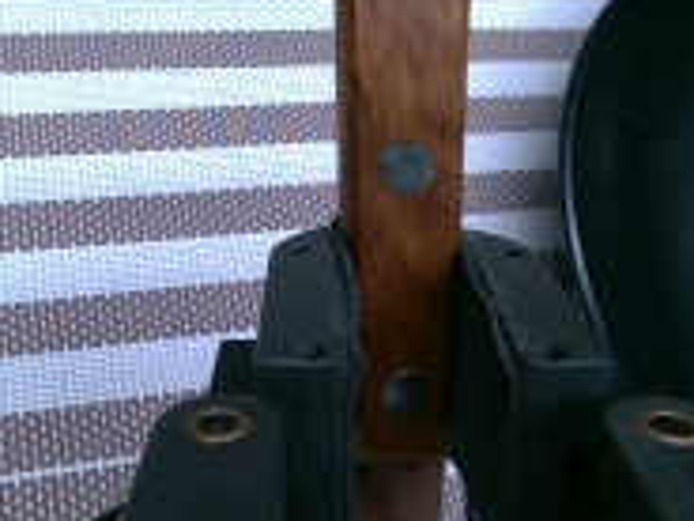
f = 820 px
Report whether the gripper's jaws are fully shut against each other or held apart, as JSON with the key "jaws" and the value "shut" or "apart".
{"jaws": "apart"}
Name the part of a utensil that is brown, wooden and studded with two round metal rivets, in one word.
Handle
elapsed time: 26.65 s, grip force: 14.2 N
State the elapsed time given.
26.65 s
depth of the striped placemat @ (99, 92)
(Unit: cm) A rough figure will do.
Close to 19 cm.
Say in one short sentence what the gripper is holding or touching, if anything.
The gripper is holding a brown wooden handle with metal rivets.
